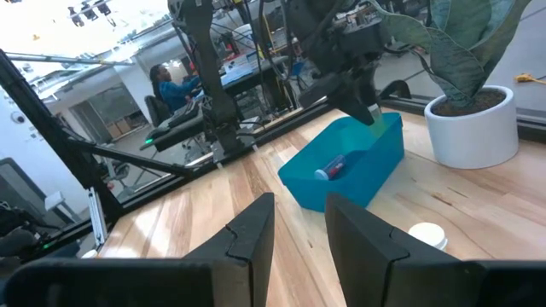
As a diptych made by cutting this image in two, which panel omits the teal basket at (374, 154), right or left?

left

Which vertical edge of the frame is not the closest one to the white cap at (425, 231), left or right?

left

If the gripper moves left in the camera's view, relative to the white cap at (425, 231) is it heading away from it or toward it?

away from it

